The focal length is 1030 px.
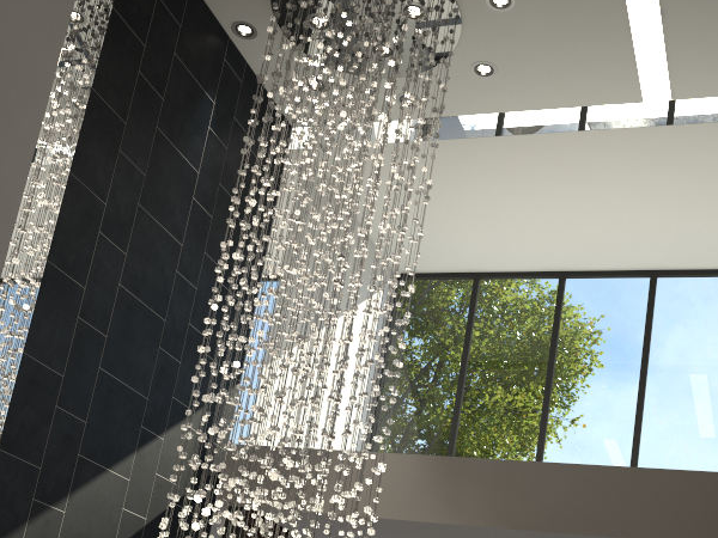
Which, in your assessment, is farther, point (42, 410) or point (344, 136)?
point (344, 136)

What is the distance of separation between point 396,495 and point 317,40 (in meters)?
3.29

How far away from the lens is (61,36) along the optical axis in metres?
6.17

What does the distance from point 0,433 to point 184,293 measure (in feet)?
6.63

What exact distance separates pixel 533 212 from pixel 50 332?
487cm

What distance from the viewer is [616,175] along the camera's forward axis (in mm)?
8661

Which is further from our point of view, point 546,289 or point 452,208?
point 546,289

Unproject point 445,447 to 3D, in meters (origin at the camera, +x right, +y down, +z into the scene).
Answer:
(0.84, 1.72, 9.89)

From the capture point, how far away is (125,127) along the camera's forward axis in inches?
263

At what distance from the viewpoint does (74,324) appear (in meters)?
6.12

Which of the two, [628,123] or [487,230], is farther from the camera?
[487,230]

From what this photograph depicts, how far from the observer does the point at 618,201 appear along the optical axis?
355 inches

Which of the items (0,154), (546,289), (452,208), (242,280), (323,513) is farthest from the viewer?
(546,289)

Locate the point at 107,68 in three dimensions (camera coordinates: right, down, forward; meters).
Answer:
(-1.51, -1.16, 6.55)

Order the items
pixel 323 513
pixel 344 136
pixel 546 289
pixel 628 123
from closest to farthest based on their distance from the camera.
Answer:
pixel 344 136
pixel 323 513
pixel 628 123
pixel 546 289

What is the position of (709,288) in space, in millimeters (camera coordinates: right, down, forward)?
(3244, 194, 9713)

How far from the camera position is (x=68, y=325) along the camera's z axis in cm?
607

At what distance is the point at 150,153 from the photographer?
6929 millimetres

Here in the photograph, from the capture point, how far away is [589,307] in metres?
10.0

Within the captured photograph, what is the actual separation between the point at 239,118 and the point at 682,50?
3.14m

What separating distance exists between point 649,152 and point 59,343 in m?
4.78

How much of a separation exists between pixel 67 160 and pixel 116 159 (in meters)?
0.48

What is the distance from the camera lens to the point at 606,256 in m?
9.90
